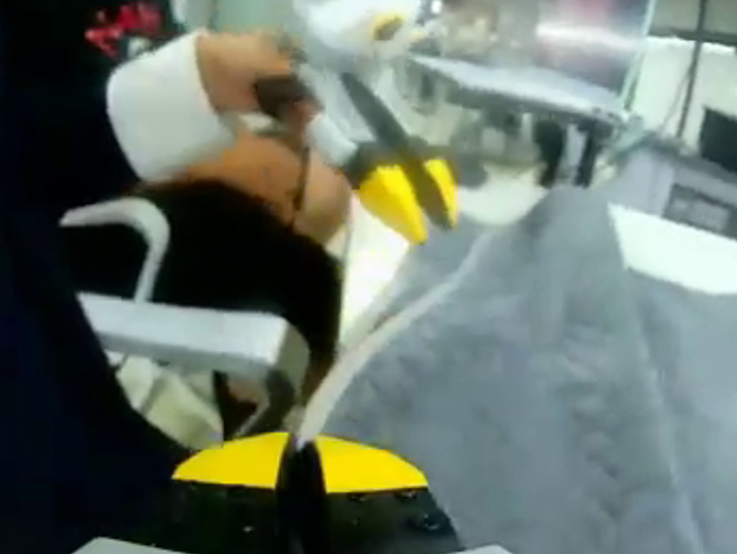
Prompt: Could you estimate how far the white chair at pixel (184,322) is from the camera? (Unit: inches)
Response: Maybe 14.6 in.

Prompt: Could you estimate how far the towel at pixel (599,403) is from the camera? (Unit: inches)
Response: Maybe 7.6 in.

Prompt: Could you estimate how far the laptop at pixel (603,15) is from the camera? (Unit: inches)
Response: Maybe 21.1 in.

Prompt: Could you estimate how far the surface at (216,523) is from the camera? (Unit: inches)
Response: Maybe 2.7 in.

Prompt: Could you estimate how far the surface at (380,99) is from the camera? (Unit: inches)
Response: Maybe 11.7 in.

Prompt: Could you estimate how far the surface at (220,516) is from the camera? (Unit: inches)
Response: Maybe 2.8 in.

